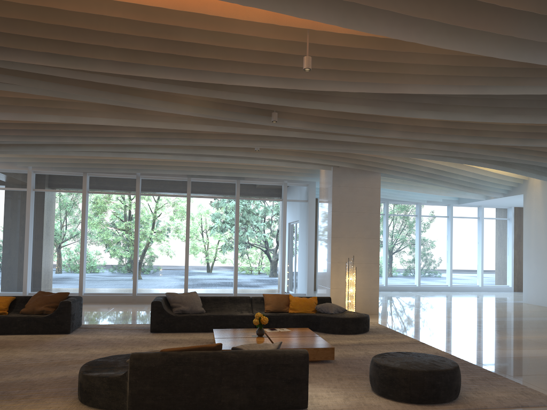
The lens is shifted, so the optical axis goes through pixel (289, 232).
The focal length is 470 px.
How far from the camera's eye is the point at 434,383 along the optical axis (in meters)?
4.79

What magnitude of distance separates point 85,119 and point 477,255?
645 inches

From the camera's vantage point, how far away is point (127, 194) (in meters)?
13.1

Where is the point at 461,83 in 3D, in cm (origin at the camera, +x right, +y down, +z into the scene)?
(207, -180, 570)

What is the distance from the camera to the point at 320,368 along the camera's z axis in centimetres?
619

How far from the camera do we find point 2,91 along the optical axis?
7.06m

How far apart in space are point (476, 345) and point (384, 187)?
7.38m

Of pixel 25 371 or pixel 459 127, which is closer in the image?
pixel 25 371

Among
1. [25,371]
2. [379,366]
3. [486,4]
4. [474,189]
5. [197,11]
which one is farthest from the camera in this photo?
[474,189]

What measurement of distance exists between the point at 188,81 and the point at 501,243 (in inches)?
677

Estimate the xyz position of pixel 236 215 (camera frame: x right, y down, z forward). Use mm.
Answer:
(-1514, -468, 13533)

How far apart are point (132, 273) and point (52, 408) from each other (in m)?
8.93

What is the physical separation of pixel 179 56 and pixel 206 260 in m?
8.75

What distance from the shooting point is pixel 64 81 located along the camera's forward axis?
19.6ft

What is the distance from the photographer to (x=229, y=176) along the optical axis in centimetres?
1347

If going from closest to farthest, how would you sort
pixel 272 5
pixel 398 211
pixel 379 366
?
1. pixel 272 5
2. pixel 379 366
3. pixel 398 211

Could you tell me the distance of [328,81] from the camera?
5.76m

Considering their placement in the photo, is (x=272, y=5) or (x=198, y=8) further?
(x=198, y=8)

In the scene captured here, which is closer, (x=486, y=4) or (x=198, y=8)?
(x=486, y=4)

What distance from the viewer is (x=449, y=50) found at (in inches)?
213

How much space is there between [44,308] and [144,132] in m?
3.63

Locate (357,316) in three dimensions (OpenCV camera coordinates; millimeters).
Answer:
(1262, 1578, 8898)

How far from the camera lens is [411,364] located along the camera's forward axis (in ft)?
16.5
